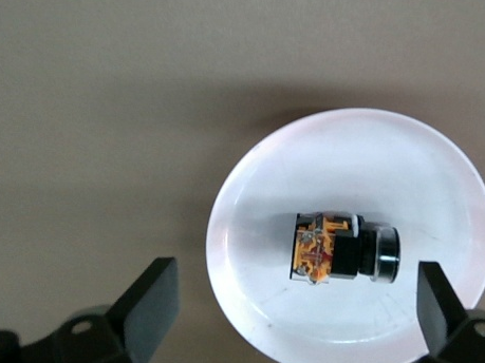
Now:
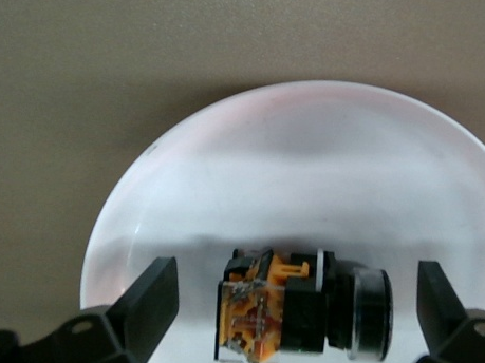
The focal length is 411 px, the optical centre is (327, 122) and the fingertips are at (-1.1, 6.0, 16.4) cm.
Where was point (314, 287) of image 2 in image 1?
[352, 235]
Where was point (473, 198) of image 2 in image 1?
[452, 182]
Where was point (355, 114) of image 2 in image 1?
[379, 127]
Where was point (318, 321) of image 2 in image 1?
[354, 256]
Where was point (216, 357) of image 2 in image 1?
[290, 276]
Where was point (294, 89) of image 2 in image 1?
[341, 113]
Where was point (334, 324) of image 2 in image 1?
[364, 258]
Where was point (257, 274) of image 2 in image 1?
[316, 227]
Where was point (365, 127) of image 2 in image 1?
[385, 136]
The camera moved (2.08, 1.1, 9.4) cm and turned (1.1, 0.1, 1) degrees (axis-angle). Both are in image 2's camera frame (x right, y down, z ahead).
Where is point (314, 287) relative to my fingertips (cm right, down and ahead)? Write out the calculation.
Match in image 1: (352, 235)
Lens distortion: small
With the camera's turn undone = (352, 235) rotated by (-1.1, -0.1, -1) degrees = (353, 243)
Disparity in y = 243 − 287 = -44 px
Pixels from centre = 243 − 122 = 121 px
Depth = (focal length × move down − pixels from centre × move ahead) ÷ disparity = (411 × 1.1 − 121 × 9.4) ÷ (-44) = (452.1 − 1137.4) ÷ (-44) = -685.3 ÷ (-44) = 15.6 cm
Right of the camera = (x − centre x) × depth ÷ focal length = (314 − 327) × 15.6 ÷ 411 = -0.5 cm
Down from the camera = (y − centre y) × depth ÷ focal length = (287 − 122) × 15.6 ÷ 411 = 6.3 cm
Offset = (right, down, depth) − fingertips = (-0.5, 6.3, 15.6) − (-1.1, 6.0, 16.4) = (0.6, 0.3, -0.8) cm
Would the fingertips close on that exact spot? yes
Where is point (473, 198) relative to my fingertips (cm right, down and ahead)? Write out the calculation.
Match in image 1: (452, 182)
Lens distortion: small
With the camera's turn undone = (452, 182) rotated by (-1.1, -0.1, -1) degrees = (453, 188)
Disparity in x = 453 − 473 = -20 px
Pixels from centre = 453 − 327 = 126 px
Depth = (focal length × move right − pixels from centre × move ahead) ÷ disparity = (411 × 2.08 − 126 × 9.4) ÷ (-20) = (854.88 − 1184.4) ÷ (-20) = -329.52 ÷ (-20) = 16.5 cm
Right of the camera = (x − centre x) × depth ÷ focal length = (473 − 327) × 16.5 ÷ 411 = 5.9 cm
Down from the camera = (y − centre y) × depth ÷ focal length = (198 − 122) × 16.5 ÷ 411 = 3.1 cm
Offset = (right, down, depth) − fingertips = (5.9, 3.1, 16.5) − (-1.1, 6.0, 16.4) = (7.0, -2.9, 0.1) cm
Would the fingertips close on that exact spot? no
